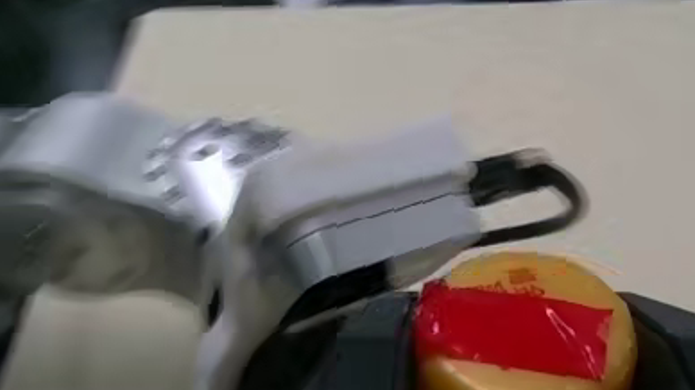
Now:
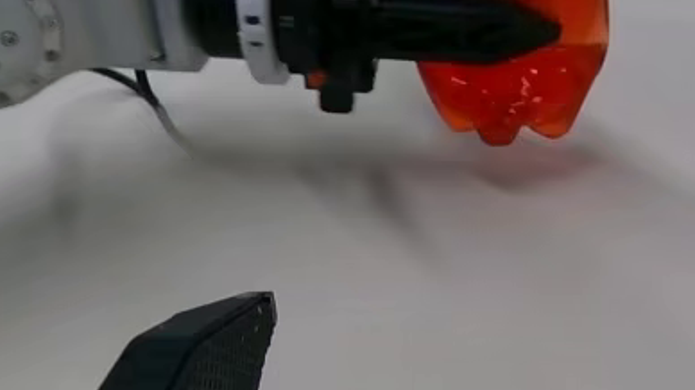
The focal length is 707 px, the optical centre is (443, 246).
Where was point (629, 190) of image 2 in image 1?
out of view
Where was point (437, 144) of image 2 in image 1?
hidden
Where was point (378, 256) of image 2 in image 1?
out of view
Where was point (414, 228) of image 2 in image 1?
out of view
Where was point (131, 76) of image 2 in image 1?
hidden
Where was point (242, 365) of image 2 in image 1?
on the gripper
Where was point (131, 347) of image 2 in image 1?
on the gripper
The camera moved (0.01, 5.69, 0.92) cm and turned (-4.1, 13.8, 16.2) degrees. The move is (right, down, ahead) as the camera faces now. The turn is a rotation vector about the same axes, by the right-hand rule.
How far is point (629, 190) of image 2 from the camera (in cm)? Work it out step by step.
In image 1: out of view, so can't triangulate
Depth by eye ≈ 31.3 cm
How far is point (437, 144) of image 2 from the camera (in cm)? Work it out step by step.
In image 1: hidden, so can't triangulate
Depth by eye ≈ 34.1 cm
